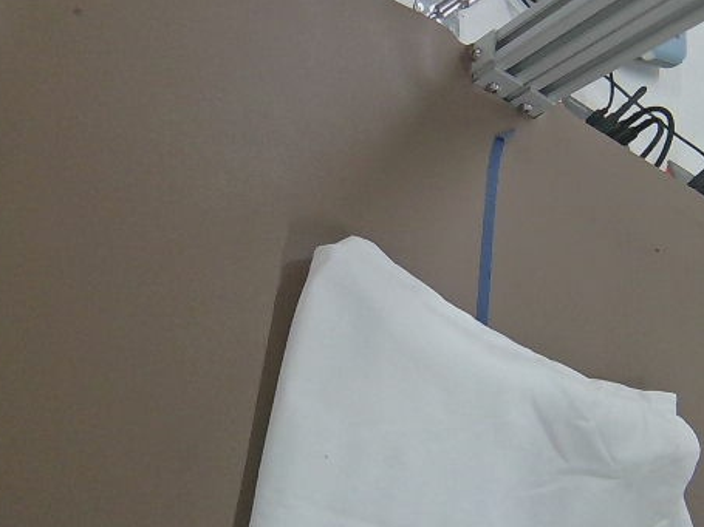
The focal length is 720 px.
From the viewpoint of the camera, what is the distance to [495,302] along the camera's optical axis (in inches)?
18.51

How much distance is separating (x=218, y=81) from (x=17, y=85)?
0.338 feet

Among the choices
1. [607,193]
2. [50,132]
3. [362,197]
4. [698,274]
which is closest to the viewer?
[50,132]

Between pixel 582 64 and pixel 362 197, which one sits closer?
pixel 362 197

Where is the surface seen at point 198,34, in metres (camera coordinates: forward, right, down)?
(0.393, -0.082, -0.123)

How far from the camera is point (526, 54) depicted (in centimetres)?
47.6

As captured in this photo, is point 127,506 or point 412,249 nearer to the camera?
point 127,506

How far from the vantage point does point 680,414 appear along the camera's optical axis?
0.55m

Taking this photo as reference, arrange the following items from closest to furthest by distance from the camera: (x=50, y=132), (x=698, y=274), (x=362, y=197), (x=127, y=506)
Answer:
1. (x=127, y=506)
2. (x=50, y=132)
3. (x=362, y=197)
4. (x=698, y=274)

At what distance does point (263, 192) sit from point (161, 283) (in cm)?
8.0

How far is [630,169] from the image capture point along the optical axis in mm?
599

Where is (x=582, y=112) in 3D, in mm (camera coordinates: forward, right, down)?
(713, 226, -148)

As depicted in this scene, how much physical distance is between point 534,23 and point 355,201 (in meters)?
0.17

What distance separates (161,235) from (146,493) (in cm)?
12.1

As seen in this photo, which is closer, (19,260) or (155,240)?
(19,260)

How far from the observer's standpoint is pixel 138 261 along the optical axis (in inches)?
13.39

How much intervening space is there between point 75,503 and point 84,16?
0.23 m

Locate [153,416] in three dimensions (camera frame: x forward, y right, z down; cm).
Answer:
(32.5, -9.0, 7.0)

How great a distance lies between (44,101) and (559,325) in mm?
351

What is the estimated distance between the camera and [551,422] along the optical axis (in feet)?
1.48

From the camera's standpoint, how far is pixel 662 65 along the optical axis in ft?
2.83

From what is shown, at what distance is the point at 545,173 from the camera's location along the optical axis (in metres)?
0.53

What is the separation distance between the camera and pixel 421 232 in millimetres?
449
